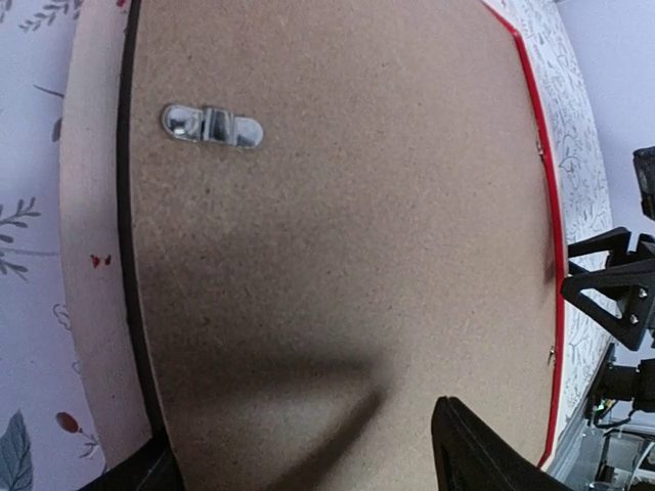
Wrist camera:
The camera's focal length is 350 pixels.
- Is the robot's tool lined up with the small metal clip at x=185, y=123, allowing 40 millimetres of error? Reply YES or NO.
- NO
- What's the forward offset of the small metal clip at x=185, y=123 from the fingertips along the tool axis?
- Around 33 millimetres
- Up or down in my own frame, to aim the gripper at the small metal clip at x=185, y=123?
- Up
